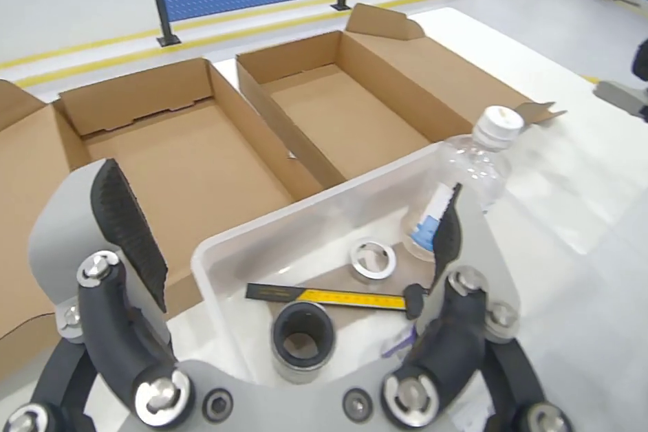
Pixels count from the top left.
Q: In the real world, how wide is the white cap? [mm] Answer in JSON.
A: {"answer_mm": 30}
